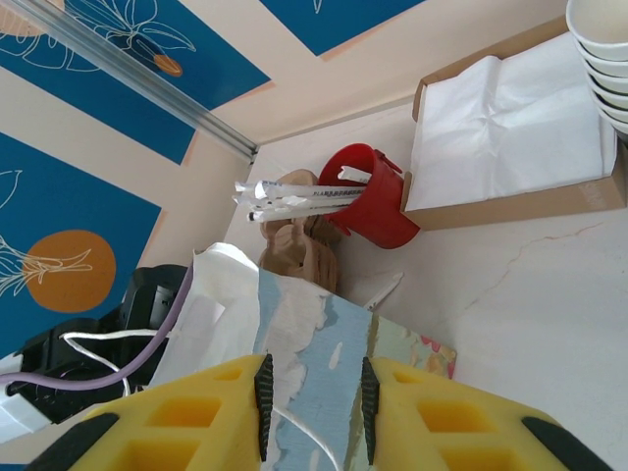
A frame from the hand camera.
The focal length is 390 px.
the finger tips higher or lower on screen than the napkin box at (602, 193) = lower
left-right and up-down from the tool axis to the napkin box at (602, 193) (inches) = 9.9 right, 1.8 down
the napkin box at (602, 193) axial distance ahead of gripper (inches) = 9.8
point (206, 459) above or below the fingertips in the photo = below
